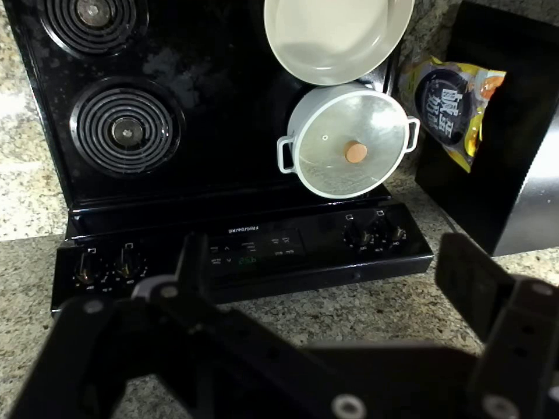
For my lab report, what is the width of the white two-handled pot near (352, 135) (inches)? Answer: 9.5
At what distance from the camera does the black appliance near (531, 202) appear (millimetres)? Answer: 847
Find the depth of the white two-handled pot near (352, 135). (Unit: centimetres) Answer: 86.6
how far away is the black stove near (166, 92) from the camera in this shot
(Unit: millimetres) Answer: 830
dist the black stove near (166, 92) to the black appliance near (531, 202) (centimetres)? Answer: 75.2
